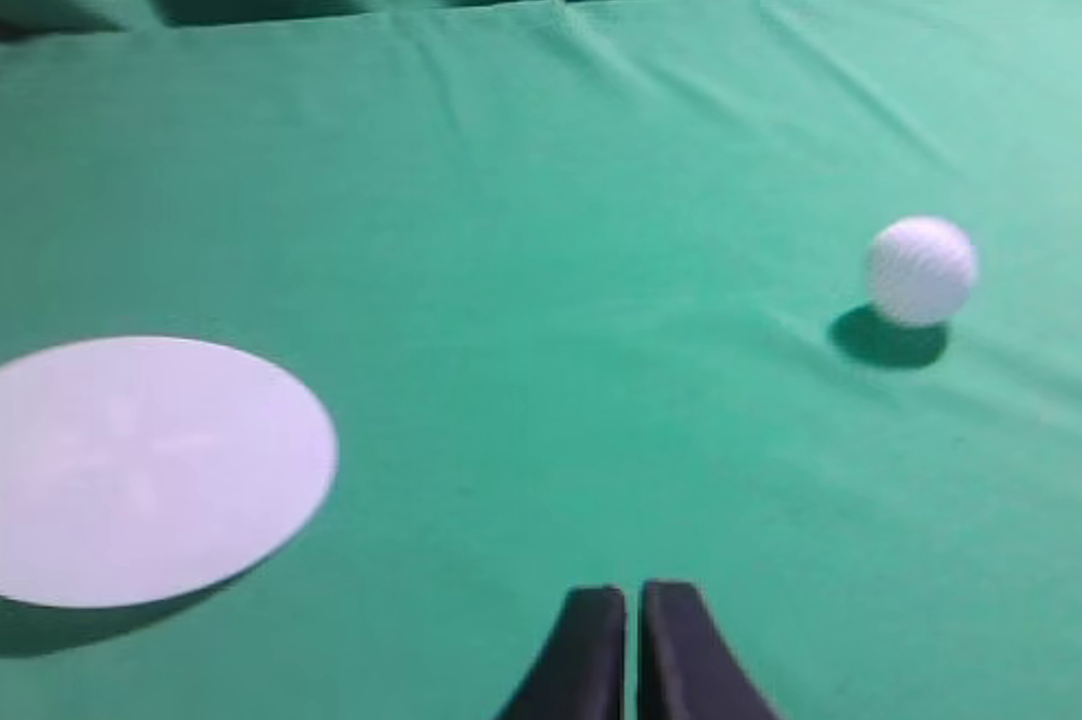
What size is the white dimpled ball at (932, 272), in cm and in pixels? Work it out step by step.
True size ~ 3.7 cm
Endpoints: (868, 272), (977, 272)
Size in pixels = 977 - 868 = 109 px
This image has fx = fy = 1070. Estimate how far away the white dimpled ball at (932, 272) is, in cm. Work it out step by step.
Depth = focal length * true size / size in pixels = 1070 * 3.7 / 109 = 36.3 cm
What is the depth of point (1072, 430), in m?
0.36
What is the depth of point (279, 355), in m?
0.39
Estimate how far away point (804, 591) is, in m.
0.30
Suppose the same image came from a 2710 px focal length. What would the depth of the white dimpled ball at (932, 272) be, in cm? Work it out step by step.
Depth = focal length * true size / size in pixels = 2710 * 3.7 / 109 = 92.0 cm
